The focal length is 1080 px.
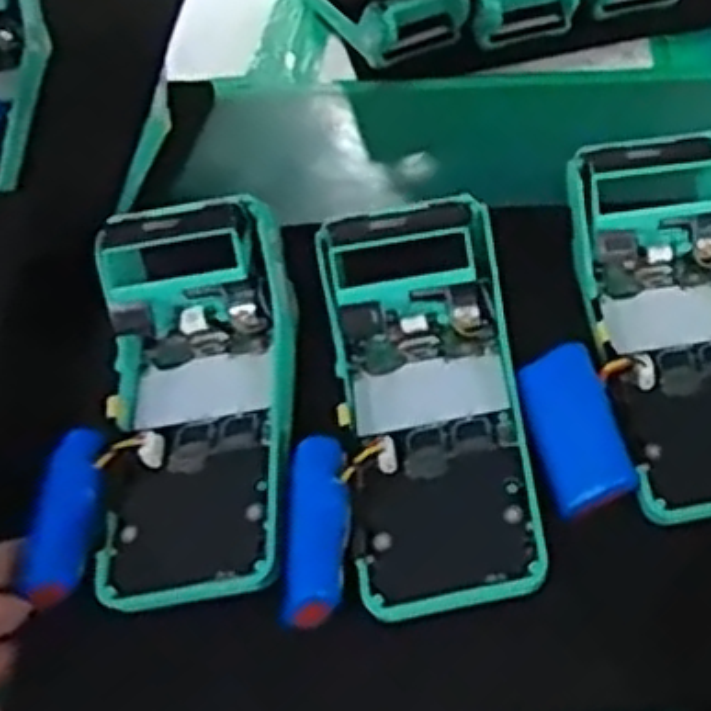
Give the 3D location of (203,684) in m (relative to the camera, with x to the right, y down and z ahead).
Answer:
(-0.055, 0.124, 0.456)

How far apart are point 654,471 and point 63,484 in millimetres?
246

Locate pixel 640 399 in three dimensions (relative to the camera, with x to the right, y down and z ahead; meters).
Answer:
(0.124, 0.020, 0.464)

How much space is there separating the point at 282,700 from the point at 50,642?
9.3 centimetres

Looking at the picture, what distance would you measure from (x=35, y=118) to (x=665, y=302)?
41.7 centimetres

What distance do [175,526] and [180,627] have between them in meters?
0.043

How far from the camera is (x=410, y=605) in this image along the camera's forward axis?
435 mm

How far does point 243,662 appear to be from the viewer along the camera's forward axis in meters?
0.457

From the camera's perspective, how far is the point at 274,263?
50.9 cm

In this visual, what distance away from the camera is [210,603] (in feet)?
1.515

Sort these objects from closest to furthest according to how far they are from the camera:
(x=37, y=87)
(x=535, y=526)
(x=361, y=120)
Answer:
(x=535, y=526) < (x=37, y=87) < (x=361, y=120)

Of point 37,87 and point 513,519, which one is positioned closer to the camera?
point 513,519

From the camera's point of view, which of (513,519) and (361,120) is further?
(361,120)

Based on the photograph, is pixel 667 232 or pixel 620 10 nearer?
pixel 667 232

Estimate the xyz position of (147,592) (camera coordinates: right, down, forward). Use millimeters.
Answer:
(-78, 91, 466)

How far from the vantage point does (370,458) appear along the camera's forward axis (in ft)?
1.526

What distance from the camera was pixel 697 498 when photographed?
0.440m

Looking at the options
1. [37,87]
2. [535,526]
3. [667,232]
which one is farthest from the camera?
[37,87]

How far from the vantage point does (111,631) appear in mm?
462

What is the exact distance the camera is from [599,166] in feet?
1.557

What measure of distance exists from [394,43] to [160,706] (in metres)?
0.518

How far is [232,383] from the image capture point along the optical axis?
0.518 metres

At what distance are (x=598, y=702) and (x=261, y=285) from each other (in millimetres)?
229
